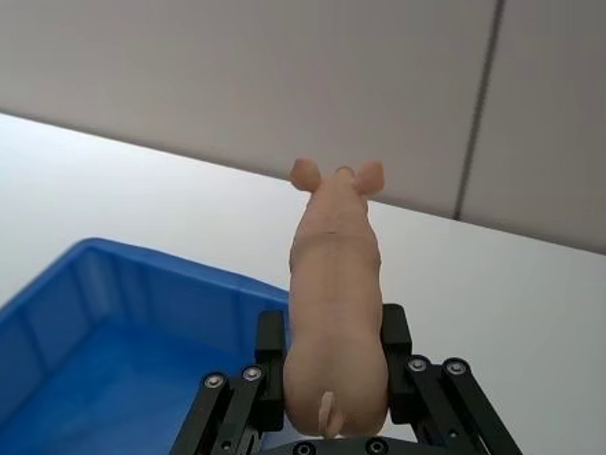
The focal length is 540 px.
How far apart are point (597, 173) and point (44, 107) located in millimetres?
627

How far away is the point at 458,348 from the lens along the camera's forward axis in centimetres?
40.7

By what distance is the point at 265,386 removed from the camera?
0.150 m

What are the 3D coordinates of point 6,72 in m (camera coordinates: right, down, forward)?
(-0.370, -0.194, 0.668)

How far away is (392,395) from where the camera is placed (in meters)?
0.147

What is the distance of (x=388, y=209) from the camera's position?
1.776 ft

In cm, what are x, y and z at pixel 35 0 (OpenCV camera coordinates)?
(-29.6, -25.1, 58.5)

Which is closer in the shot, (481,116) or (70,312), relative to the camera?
(70,312)

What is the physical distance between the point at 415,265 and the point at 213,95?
0.907ft

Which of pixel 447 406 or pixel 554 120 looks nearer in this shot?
pixel 447 406

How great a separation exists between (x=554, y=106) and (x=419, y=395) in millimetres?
374

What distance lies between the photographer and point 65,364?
38.9 centimetres

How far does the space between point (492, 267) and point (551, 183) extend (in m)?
0.094

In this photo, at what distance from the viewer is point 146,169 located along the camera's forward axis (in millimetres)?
598

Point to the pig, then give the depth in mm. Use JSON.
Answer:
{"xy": [334, 274], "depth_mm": 162}

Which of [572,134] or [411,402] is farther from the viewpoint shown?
[572,134]

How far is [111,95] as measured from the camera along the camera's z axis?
624 millimetres

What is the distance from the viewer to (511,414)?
0.363 metres
